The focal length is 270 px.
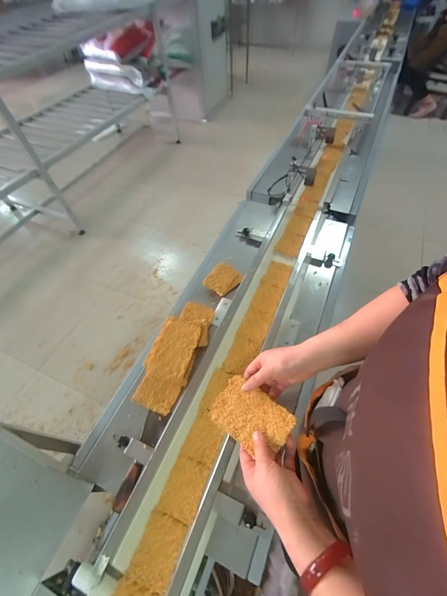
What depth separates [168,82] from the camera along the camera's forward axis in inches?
80.77

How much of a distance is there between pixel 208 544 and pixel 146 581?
0.104 metres

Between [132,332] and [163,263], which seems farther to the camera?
[163,263]

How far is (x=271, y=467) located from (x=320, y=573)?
0.111 m

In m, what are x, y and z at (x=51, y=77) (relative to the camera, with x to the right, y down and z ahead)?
(-1.282, -1.640, 1.988)

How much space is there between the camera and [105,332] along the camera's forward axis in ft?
4.726

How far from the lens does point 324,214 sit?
2.859ft

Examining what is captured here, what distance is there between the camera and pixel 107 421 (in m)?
0.553

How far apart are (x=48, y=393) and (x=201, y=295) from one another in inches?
42.91

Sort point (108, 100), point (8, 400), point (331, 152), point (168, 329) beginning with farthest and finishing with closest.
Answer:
point (108, 100)
point (8, 400)
point (331, 152)
point (168, 329)

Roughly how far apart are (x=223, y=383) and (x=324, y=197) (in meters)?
0.712

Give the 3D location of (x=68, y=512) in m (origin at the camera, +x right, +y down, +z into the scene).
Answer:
(-0.271, 0.375, 0.467)

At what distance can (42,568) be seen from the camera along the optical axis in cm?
43.7

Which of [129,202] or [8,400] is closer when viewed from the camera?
[8,400]

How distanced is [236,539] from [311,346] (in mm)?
343

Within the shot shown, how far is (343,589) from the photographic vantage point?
0.269 metres

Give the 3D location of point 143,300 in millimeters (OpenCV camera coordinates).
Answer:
(-468, 17, 1568)

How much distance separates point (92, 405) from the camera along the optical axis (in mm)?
1247

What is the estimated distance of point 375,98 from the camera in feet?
4.612

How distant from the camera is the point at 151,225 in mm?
1799

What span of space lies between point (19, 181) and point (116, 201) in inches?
21.68

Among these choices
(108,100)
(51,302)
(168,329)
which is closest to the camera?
(168,329)
